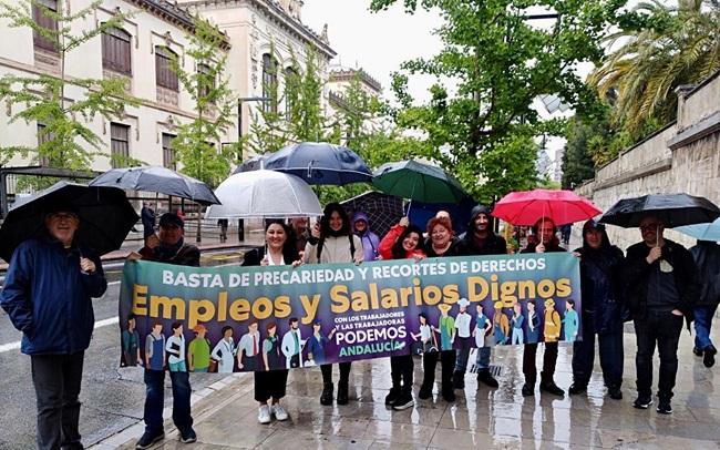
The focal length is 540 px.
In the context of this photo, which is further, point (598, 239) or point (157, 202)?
point (157, 202)

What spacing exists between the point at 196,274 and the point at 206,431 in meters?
1.40

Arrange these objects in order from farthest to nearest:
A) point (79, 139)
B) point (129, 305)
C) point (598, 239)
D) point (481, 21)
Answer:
point (79, 139) > point (481, 21) > point (598, 239) > point (129, 305)

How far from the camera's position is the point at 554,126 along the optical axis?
9492 millimetres

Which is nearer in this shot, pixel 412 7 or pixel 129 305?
pixel 129 305

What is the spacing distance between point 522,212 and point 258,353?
2912 mm

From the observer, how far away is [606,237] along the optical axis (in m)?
5.06

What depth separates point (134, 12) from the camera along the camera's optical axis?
2416 cm

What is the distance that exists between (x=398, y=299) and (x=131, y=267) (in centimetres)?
222

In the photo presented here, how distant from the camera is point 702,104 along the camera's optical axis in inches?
437

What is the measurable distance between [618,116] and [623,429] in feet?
54.8

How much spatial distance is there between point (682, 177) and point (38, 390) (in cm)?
1301

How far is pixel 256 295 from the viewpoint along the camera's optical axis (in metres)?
4.51

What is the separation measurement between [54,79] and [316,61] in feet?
85.7

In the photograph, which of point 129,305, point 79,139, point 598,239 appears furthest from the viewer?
point 79,139

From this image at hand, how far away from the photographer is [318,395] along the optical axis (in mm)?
5484

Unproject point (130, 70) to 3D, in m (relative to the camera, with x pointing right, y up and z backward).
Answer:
(-12.05, 8.10, -28.52)

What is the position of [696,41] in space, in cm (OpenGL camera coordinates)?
(984, 537, -1593)

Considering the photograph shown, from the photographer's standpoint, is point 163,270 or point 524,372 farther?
point 524,372

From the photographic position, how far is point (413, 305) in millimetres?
4836

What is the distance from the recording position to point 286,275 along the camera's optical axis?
4566mm

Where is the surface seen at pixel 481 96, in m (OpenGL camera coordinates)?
(2.06, 2.17, -9.23)

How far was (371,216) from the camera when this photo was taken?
945 centimetres
